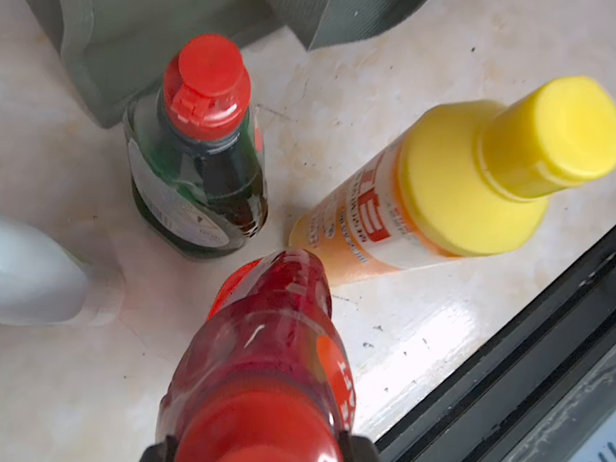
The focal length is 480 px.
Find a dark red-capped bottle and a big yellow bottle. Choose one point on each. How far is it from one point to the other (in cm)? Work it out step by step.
Dark red-capped bottle: at (258, 406), depth ≈ 8.2 cm
Big yellow bottle: at (448, 194), depth ≈ 15.7 cm
Gap in the image plane ≈ 7.3 cm
Depth gap = 15.7 - 8.2 = 7.5 cm
Distance = sqrt(gap in the image plane^2 + depth gap^2) = sqrt(7.3^2 + 7.5^2) = 10.5 cm
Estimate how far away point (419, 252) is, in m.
0.184
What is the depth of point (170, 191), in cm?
21.4
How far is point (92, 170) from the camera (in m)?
0.341
